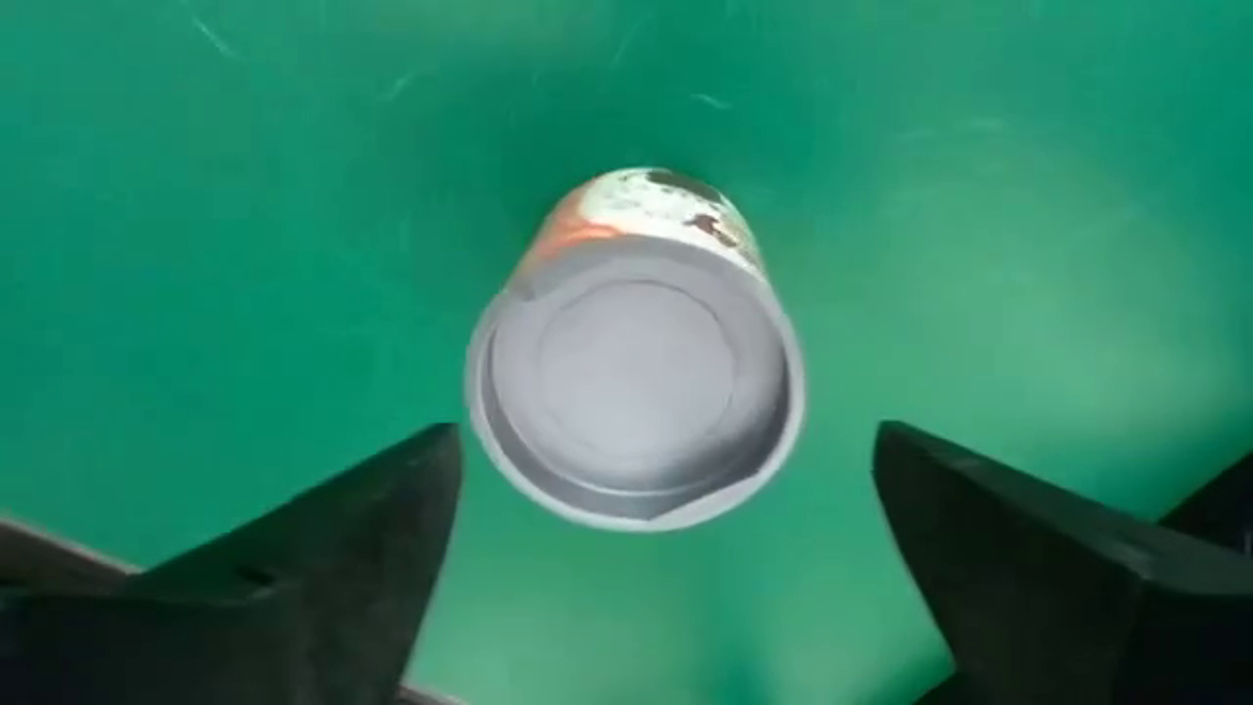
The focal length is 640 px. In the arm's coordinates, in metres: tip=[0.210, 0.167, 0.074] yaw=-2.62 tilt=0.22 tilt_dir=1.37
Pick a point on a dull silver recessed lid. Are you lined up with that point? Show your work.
Dull silver recessed lid: pixel (639, 378)
Going straight down, the gripper lands at: (687, 379)
Error right in the picture ~ -0.009 m
Error up in the picture ~ 0.000 m
Picture right, in the arm's axes = (cos(yaw), sin(yaw)) = (cos(-2.62), sin(-2.62)) = (-0.867, -0.498)
Picture up, in the arm's axes = (-sin(yaw), cos(yaw)) = (0.498, -0.867)
Move = error right * picture right + error up * picture up = -0.009 * (-0.867, -0.498) + 0.000 * (0.498, -0.867) = (0.008, 0.004) m
Target = tip + move = (0.210, 0.167) + (0.008, 0.004) = (0.218, 0.171) m
Length of the move = sqrt(0.008**2 + 0.004**2) = 0.009 m
Lined up (within 0.02 m)? 0.009 < 0.02, so yes
